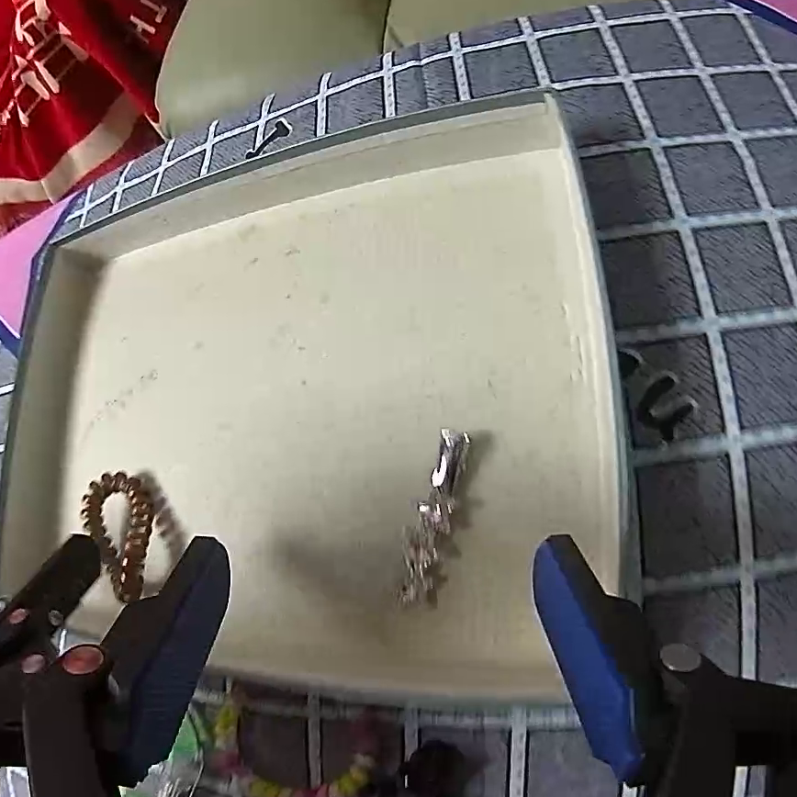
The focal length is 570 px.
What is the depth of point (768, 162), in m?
0.179
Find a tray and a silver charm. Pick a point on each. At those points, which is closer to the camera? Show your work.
Tray: at (274, 338), depth ~ 24.2 cm
Silver charm: at (437, 508), depth ~ 18.8 cm
Comparison: 18.8 < 24.2
Answer: silver charm
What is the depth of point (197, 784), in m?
0.204
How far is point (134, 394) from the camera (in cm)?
26.9
